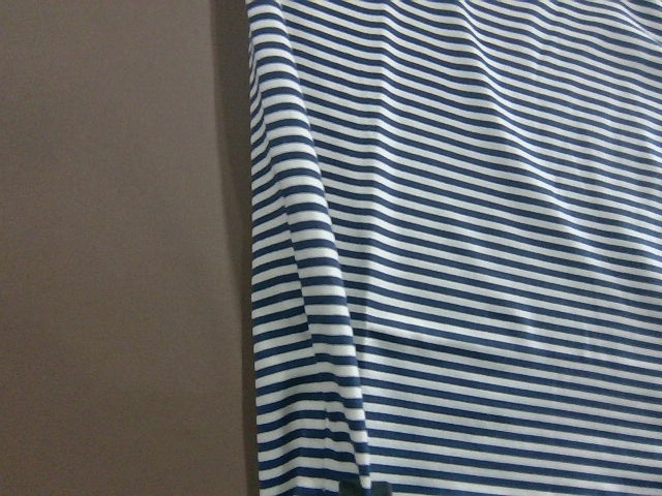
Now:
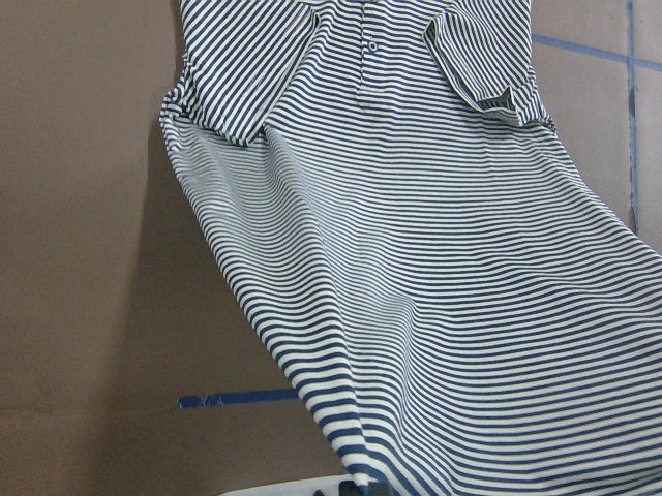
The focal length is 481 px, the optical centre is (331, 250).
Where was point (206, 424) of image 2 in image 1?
out of view
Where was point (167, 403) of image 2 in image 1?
out of view
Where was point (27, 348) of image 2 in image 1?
out of view
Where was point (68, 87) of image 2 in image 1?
out of view
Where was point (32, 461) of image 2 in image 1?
out of view
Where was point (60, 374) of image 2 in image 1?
out of view
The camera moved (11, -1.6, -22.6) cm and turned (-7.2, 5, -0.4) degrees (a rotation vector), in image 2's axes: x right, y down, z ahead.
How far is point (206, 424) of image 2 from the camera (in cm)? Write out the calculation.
Match in image 1: out of view, so can't triangulate
Estimated depth ≈ 42.1 cm
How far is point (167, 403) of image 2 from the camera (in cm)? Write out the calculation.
Match in image 1: out of view, so can't triangulate
Estimated depth ≈ 41.1 cm
